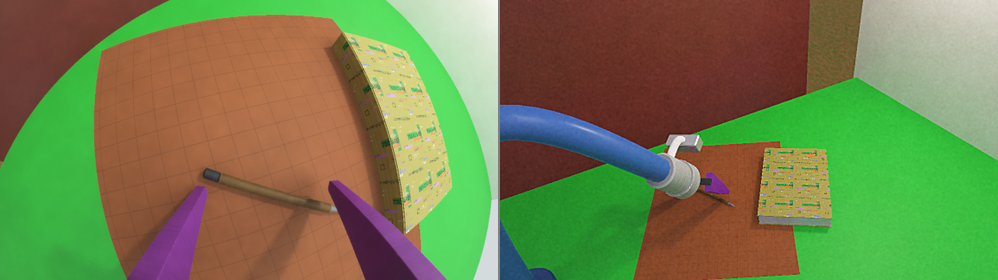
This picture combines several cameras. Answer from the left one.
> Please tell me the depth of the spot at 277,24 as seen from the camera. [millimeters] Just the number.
166
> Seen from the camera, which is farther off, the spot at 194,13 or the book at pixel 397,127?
spot at 194,13
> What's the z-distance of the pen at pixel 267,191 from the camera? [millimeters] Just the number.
112
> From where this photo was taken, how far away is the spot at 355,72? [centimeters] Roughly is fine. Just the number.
15
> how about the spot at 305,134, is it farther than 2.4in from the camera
yes
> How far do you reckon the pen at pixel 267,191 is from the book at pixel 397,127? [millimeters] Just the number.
127
